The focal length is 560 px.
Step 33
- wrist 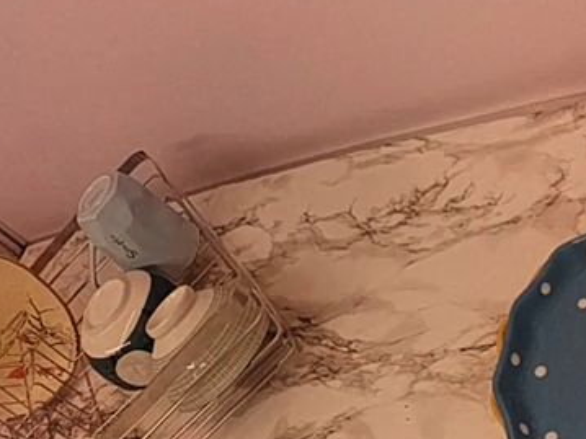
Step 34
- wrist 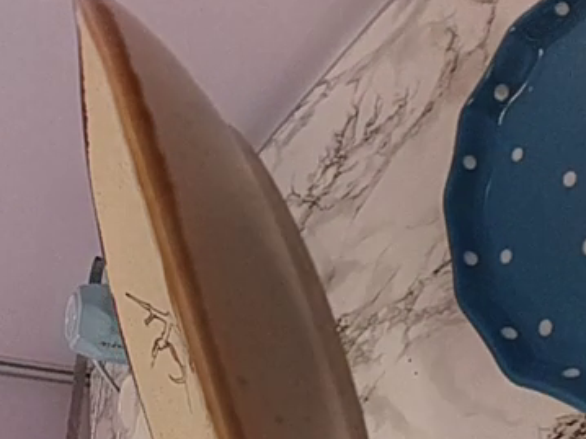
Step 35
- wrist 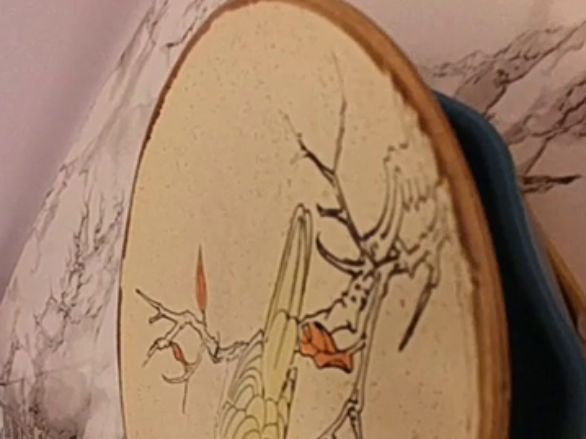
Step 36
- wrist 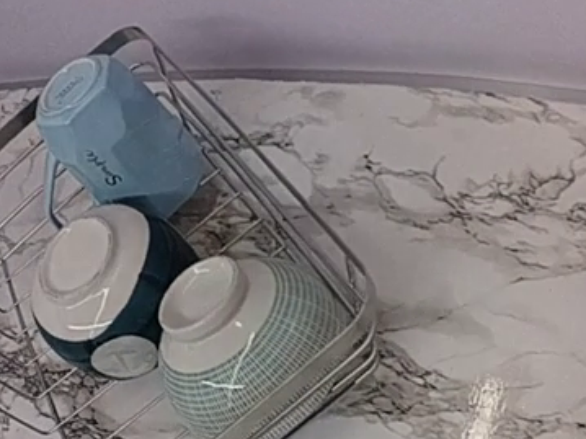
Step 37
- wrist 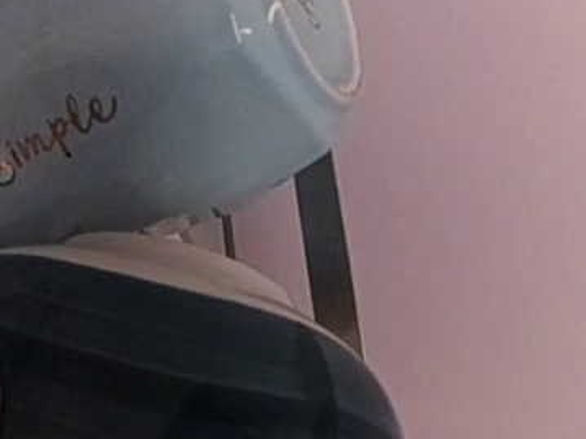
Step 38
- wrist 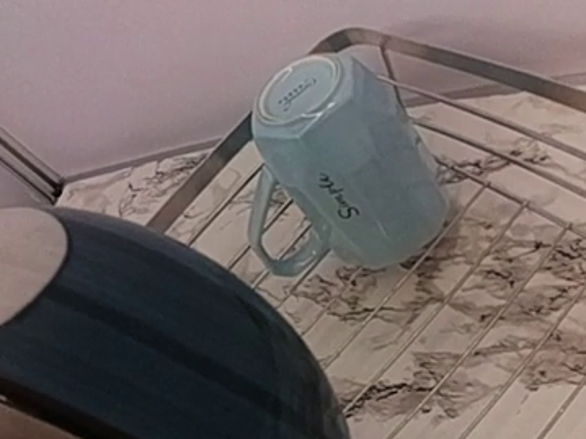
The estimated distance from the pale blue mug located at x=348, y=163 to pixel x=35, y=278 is 21.3 centimeters.
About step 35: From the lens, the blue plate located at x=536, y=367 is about 8.6 centimeters away.
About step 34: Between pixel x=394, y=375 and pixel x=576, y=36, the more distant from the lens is pixel x=394, y=375.
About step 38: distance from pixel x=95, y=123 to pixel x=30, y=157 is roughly 16.5 centimeters
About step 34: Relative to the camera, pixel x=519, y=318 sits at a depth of 23.3 centimeters.
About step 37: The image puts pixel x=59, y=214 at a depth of 10.3 centimeters.
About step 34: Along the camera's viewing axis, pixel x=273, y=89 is 52.3 centimeters out.
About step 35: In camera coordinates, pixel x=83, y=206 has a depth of 37.4 centimeters.
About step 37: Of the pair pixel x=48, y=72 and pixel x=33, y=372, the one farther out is pixel x=48, y=72.
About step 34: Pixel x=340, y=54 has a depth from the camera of 47.1 centimeters.
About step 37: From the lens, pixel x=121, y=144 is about 9.1 centimeters away.
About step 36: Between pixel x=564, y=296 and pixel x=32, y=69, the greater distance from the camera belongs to pixel x=32, y=69.
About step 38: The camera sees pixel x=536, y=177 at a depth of 33.8 centimeters.
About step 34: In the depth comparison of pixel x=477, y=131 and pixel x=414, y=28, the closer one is pixel x=477, y=131.
